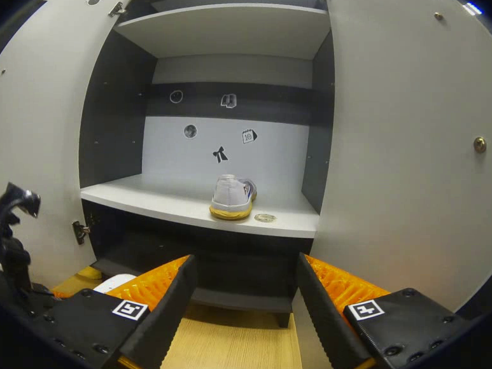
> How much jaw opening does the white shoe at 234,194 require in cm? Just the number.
6.0
